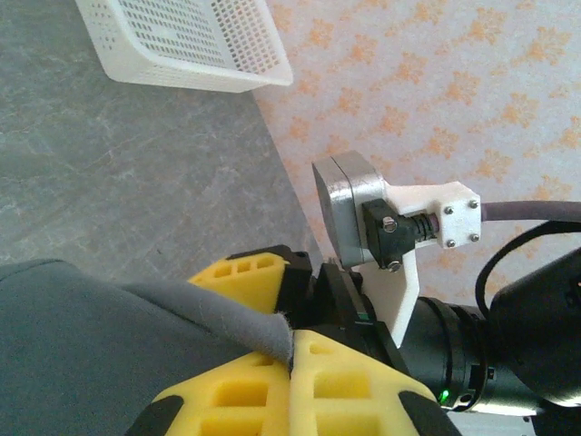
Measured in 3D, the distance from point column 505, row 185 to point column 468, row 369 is 527 millimeters.
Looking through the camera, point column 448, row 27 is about 577 millimeters away.
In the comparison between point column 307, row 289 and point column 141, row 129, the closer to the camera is point column 307, row 289.
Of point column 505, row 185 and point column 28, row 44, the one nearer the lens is point column 28, row 44.
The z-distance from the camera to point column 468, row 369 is 171 millimeters.
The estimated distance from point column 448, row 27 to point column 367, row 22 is 138 millimeters.
